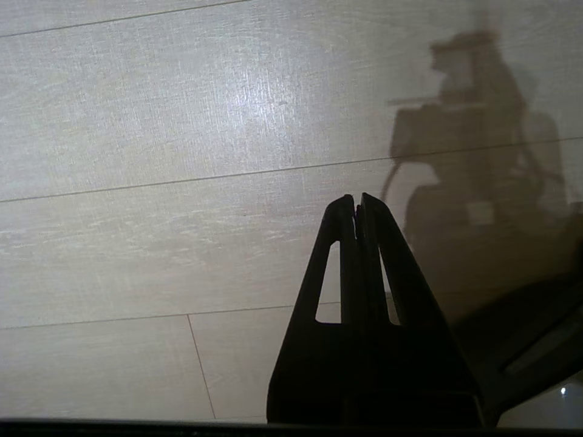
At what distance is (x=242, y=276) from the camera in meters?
0.58

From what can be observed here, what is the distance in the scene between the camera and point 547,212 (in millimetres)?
493

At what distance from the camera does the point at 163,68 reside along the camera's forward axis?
0.50m

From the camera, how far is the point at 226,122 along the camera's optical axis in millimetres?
510

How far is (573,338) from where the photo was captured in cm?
29.9

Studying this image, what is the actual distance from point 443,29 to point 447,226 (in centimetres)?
24.3

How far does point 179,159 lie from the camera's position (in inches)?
20.97

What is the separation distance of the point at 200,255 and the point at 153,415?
0.33 meters

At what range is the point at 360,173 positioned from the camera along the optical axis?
51.0cm

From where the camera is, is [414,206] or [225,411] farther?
[225,411]

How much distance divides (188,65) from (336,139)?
20.2 cm

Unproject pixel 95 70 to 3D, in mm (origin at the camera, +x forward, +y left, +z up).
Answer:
(510, 242, 184)

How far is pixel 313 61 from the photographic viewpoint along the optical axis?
1.556ft

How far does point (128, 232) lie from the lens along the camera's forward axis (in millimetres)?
577

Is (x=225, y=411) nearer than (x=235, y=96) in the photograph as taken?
No

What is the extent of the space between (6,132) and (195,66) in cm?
27.8

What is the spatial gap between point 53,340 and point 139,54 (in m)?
0.47

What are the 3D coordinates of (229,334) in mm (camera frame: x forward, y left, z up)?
(612, 93, -179)

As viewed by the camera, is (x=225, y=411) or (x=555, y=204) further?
(x=225, y=411)

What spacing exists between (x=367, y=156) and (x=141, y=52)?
0.30 metres

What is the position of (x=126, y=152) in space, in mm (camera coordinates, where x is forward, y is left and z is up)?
(539, 217, 88)
